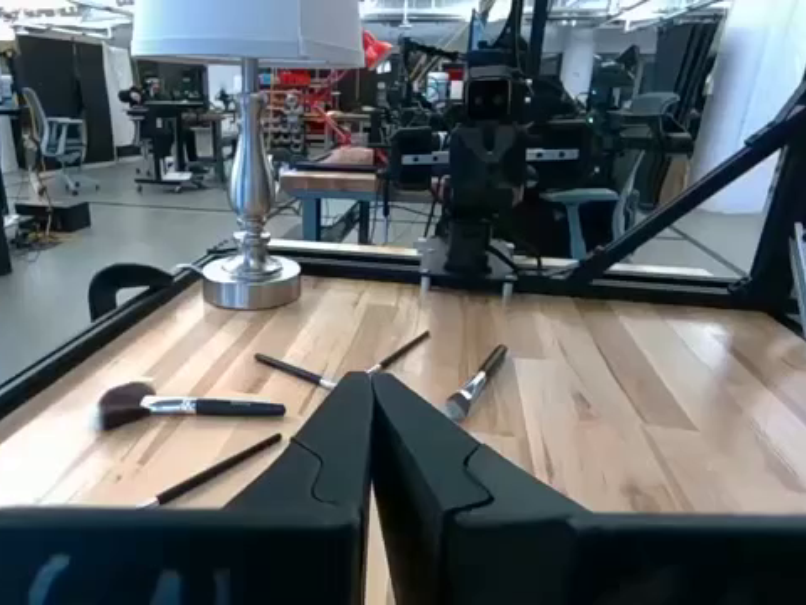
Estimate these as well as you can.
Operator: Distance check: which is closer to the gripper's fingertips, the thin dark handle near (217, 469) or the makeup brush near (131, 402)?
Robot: The thin dark handle
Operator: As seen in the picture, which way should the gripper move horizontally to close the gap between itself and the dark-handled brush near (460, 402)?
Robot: Right
